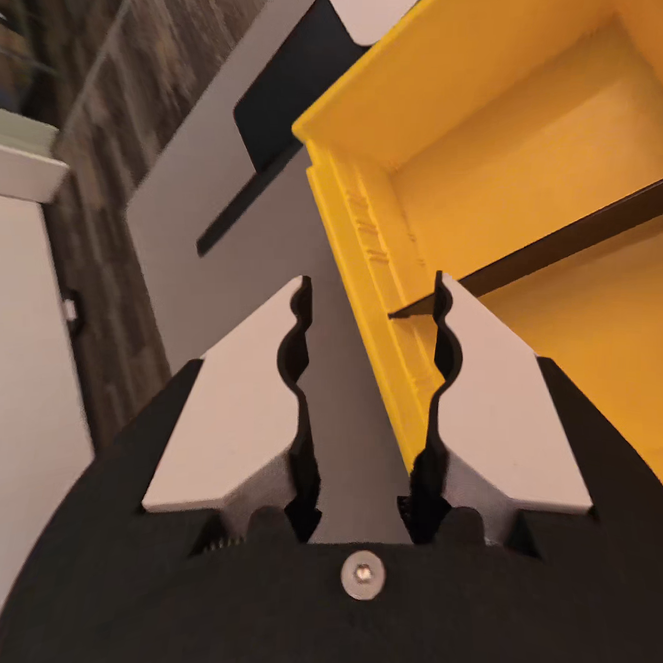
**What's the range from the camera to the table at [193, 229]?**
51.8 centimetres.

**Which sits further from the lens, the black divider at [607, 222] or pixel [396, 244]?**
Pixel [396, 244].

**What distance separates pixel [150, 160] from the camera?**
207.2 centimetres.

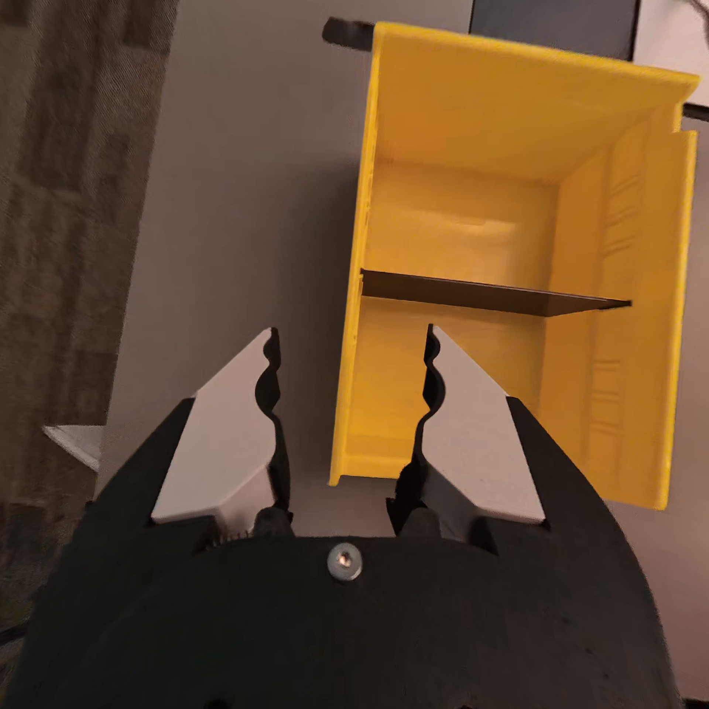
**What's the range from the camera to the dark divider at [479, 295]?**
23.4 centimetres.

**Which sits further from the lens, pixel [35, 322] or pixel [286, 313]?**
Pixel [35, 322].

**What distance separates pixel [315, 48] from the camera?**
28.0 centimetres.

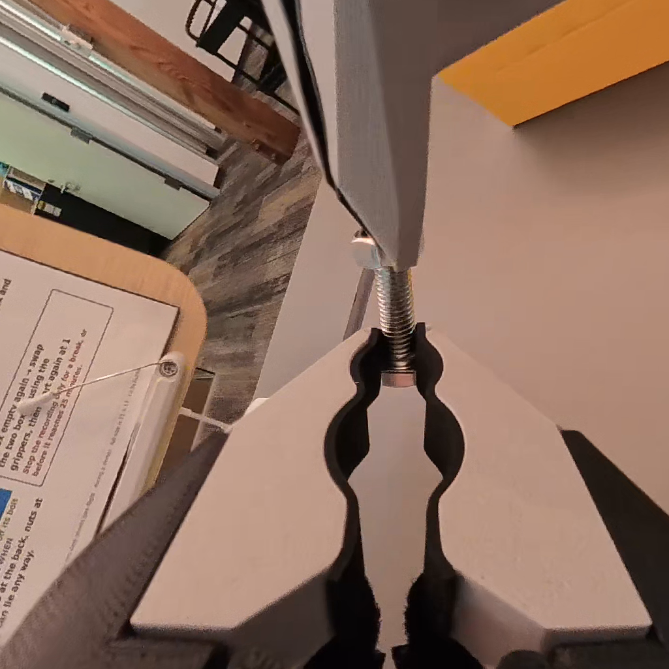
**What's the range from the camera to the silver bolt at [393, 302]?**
13.5 centimetres.

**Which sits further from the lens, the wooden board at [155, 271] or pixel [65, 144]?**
Pixel [65, 144].

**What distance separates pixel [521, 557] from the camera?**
6.7 centimetres.

